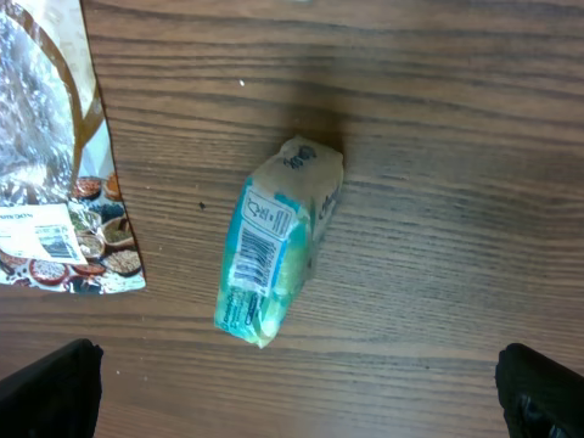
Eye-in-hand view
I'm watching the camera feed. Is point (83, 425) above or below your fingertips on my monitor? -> Below
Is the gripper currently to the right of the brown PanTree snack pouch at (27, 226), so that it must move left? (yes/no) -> Yes
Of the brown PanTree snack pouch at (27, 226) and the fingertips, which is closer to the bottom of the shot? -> The fingertips
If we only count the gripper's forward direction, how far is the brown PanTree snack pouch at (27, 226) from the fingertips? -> 10.4 cm
